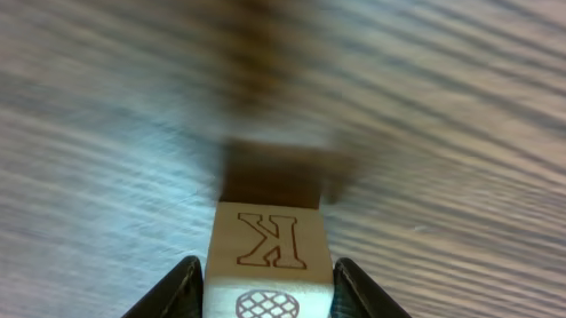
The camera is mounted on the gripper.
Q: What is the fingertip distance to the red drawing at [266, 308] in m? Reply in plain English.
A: I estimate 0.01 m.
